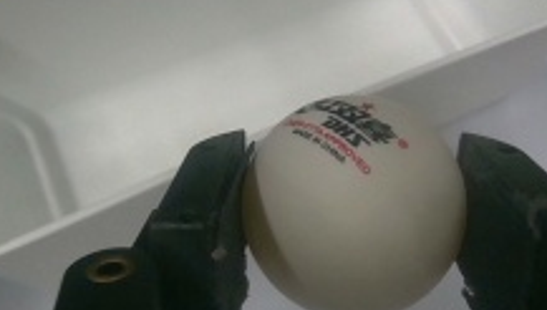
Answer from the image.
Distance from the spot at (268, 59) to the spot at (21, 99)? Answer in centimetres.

12.4 centimetres.

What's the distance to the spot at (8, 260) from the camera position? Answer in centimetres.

16.8 centimetres.

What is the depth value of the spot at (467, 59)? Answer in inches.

7.7 inches.

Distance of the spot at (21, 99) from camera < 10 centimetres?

No.

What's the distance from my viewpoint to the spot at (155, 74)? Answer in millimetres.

285 millimetres.

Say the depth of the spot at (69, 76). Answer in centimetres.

25.9 centimetres.

